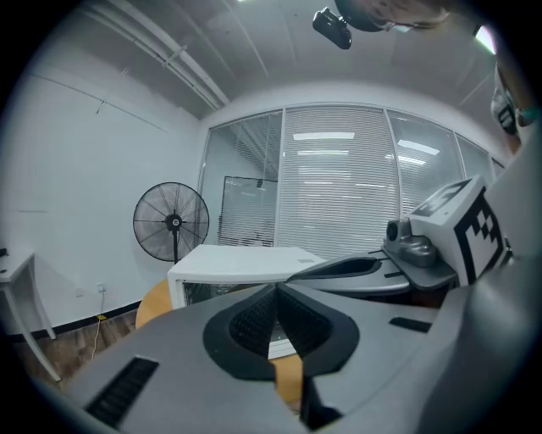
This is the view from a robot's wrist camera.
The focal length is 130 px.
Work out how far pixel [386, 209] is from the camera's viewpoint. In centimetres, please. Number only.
84.7
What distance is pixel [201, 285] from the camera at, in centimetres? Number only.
35.9
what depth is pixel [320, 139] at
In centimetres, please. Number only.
104.5
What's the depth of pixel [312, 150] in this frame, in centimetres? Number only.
106.8
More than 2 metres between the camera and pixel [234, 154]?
No.
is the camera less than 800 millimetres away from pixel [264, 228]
No.
